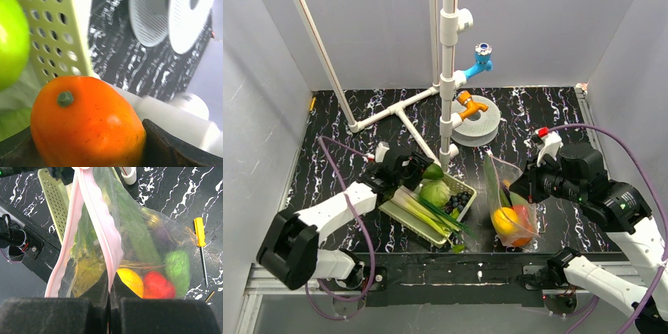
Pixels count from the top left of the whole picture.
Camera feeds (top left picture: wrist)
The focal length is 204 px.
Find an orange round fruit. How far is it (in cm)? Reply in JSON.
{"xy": [88, 132], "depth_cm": 9.5}
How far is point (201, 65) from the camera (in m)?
0.78
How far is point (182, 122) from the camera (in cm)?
15.6
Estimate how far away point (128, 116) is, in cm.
10.5
